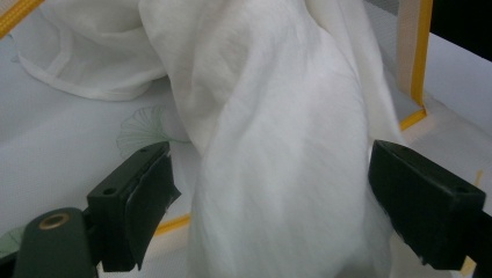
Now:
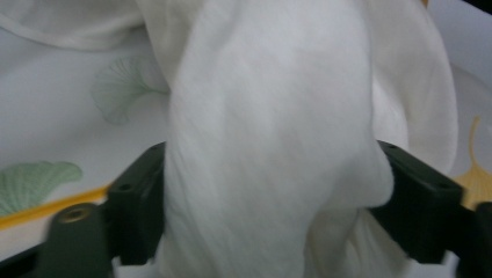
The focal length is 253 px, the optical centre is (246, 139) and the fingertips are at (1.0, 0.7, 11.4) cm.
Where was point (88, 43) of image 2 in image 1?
[115, 95]
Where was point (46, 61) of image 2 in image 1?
[77, 112]
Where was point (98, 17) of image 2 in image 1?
[125, 72]
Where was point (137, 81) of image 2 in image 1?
[158, 131]
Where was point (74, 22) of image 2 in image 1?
[104, 75]
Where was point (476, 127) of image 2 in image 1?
[480, 180]
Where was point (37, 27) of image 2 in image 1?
[70, 79]
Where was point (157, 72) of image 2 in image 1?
[177, 123]
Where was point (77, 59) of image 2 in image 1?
[104, 110]
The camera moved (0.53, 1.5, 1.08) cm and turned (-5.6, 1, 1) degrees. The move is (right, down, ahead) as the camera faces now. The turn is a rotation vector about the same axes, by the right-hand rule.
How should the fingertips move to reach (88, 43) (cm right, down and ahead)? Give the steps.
Match in image 1: (115, 95)
Lens distortion: small
Without the rotation = (115, 95) rotated by (5.6, -1, -1) degrees = (105, 71)
Shift in y = 71 - 43 = 28 px
Pixels from centre = 71 - 139 = -68 px
Depth = (focal length * move down - pixels from centre * move ahead) / shift = (253 * 1.5 - (-68) * 1.08) / 28 = (379.5 - (-73.44)) / 28 = 452.94 / 28 = 16.2 cm
Right of the camera = (x - centre x) * depth / focal length = (88 - 246) * 16.2 / 253 = -10.1 cm
Down from the camera = (y - centre y) * depth / focal length = (43 - 139) * 16.2 / 253 = -6.1 cm
Offset = (right, down, depth) - fingertips = (-10.1, -6.1, 16.2) - (1.0, 0.7, 11.4) = (-11.1, -6.8, 4.8) cm
If I closed now, would that point be between the fingertips? no
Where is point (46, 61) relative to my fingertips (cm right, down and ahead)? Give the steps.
Match in image 1: (77, 112)
Lens distortion: small
Without the rotation = (77, 112) rotated by (5.6, -1, -1) degrees = (67, 89)
Shift in y = 89 - 61 = 28 px
Pixels from centre = 89 - 139 = -50 px
Depth = (focal length * move down - pixels from centre * move ahead) / shift = (253 * 1.5 - (-50) * 1.08) / 28 = (379.5 - (-54)) / 28 = 433.5 / 28 = 15.5 cm
Right of the camera = (x - centre x) * depth / focal length = (46 - 246) * 15.5 / 253 = -12.3 cm
Down from the camera = (y - centre y) * depth / focal length = (61 - 139) * 15.5 / 253 = -4.8 cm
Offset = (right, down, depth) - fingertips = (-12.3, -4.8, 15.5) - (1.0, 0.7, 11.4) = (-13.3, -5.5, 4.1) cm
If I closed now, would that point be between the fingertips? no
